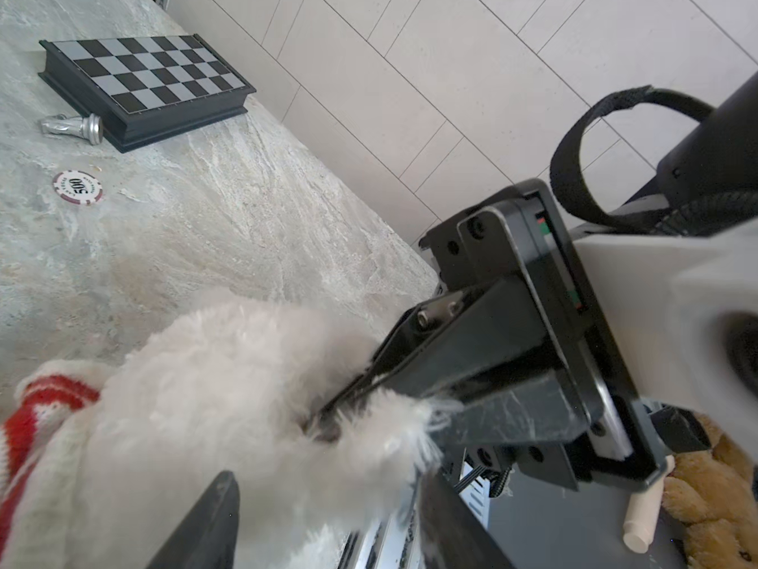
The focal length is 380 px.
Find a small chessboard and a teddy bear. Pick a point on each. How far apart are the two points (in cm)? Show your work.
Small chessboard: pixel (160, 86), depth ≈ 46.9 cm
Teddy bear: pixel (739, 529), depth ≈ 53.6 cm
Difference across the image ≈ 96.8 cm
Depth difference = 53.6 - 46.9 = 6.7 cm
Distance = sqrt(difference across the image^2 + depth difference^2) = sqrt(96.8^2 + 6.7^2) = 97.0 cm
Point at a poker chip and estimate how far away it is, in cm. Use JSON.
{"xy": [77, 185], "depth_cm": 37.0}
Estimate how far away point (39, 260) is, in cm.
31.5
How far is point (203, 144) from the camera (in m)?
0.512
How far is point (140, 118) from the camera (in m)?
0.421
